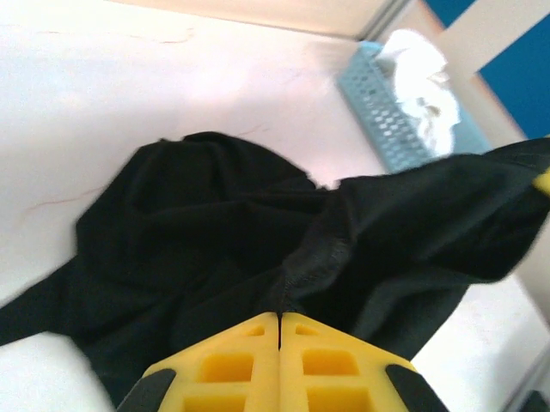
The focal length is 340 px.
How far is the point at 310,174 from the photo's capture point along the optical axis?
1.592 feet

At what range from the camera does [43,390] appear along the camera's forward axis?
24.4cm

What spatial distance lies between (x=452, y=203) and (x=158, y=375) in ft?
0.440

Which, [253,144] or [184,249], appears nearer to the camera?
[184,249]

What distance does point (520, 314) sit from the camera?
0.574 m

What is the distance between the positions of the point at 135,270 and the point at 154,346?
61mm

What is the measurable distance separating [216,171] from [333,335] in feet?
0.945

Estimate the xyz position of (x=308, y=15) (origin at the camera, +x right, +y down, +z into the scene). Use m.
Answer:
(0.065, -0.377, 0.667)

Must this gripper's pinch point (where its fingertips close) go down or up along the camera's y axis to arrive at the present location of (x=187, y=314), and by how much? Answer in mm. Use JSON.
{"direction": "down", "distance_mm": 51}

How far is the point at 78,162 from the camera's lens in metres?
0.334

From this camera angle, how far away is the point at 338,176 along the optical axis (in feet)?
1.683

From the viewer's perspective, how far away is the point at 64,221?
11.93 inches

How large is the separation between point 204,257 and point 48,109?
0.745ft

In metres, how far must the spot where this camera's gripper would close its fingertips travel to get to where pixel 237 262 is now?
0.217

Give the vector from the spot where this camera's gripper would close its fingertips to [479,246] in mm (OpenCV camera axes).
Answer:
(99, -14, 72)

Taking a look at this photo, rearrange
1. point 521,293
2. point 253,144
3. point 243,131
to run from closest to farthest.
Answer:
point 253,144
point 243,131
point 521,293

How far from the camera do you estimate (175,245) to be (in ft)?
0.948

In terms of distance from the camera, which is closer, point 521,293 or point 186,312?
point 186,312

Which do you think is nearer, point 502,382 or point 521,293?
point 502,382

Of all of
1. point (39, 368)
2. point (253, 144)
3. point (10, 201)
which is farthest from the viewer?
point (253, 144)

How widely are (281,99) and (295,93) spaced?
0.038 m

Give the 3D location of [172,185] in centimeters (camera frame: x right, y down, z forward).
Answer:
(-9.6, -1.8, 31.4)

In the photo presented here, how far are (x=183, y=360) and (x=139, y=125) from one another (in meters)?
0.369

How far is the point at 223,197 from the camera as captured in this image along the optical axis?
33.2 cm

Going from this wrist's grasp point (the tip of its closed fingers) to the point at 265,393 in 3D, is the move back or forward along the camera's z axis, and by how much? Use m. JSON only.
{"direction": "back", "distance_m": 0.037}

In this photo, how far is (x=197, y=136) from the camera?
37.7 cm

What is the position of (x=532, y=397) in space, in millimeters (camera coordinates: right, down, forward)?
(374, 280, 489)
